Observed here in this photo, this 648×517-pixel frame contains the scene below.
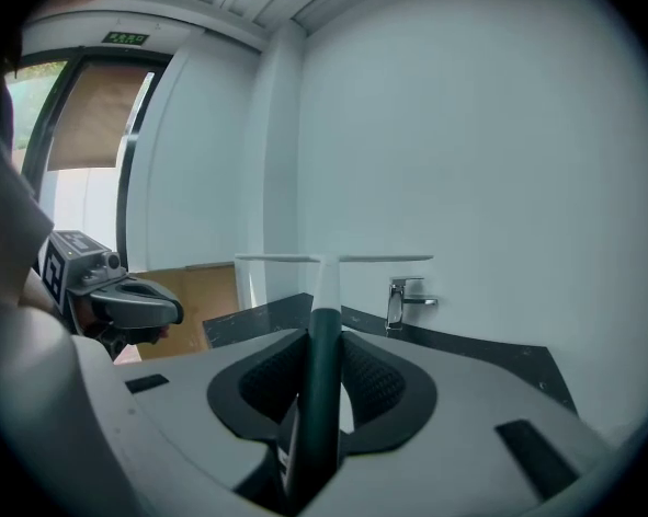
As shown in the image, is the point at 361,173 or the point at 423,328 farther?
the point at 361,173

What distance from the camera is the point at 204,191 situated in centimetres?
76.0

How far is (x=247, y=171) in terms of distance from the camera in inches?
30.38

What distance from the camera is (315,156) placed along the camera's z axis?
659 mm

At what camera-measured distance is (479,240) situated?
12.24 inches

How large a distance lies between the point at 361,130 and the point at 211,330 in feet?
2.859

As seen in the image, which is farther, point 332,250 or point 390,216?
point 332,250

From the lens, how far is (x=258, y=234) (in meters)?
0.725

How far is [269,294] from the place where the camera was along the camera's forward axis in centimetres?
73.8

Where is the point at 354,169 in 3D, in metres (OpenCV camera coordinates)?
(0.108, -0.319, 0.536)

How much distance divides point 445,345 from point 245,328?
2.025 feet

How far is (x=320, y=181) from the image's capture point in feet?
2.157

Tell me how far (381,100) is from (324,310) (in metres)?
0.675

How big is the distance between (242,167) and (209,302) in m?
0.810

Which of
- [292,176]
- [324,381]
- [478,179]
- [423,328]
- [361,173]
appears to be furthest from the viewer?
[292,176]

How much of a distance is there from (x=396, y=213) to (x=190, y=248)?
0.992m

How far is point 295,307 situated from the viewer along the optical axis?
2.265 feet

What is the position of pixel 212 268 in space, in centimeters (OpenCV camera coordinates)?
(-64.4, 6.6, 86.1)

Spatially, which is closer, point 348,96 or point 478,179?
point 478,179

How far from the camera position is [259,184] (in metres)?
0.682

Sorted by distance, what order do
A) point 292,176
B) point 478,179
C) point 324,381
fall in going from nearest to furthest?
point 324,381
point 478,179
point 292,176

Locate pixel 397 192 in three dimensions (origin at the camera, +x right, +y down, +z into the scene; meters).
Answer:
(0.220, -0.198, 0.446)

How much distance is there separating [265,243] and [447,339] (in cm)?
74.5
